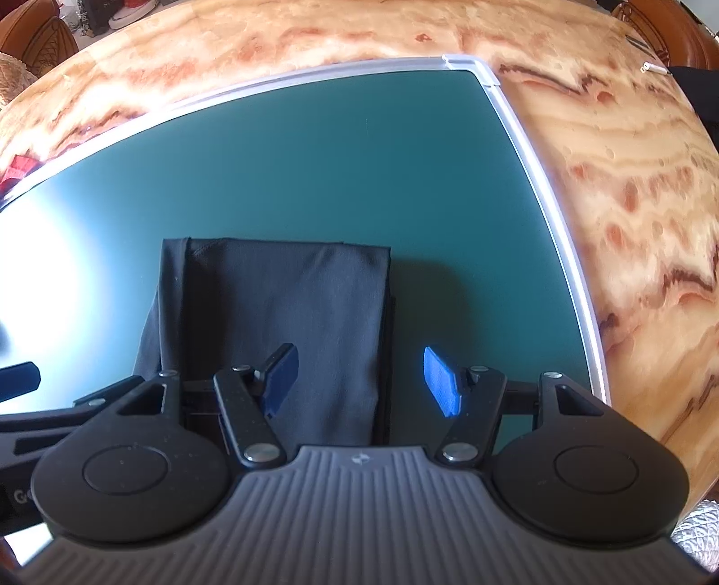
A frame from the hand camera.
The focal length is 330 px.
How far away from the viewer does the black garment at (278, 306) sit, in centimeters? Digits only. -> 18.9
So how far away from us is the surface at (483, 110) in this picture, in centimeters? Digits only. -> 25.8
what is distance of the surface at (102, 195) to the camera
Use centimeters. Digits only. -> 22.1
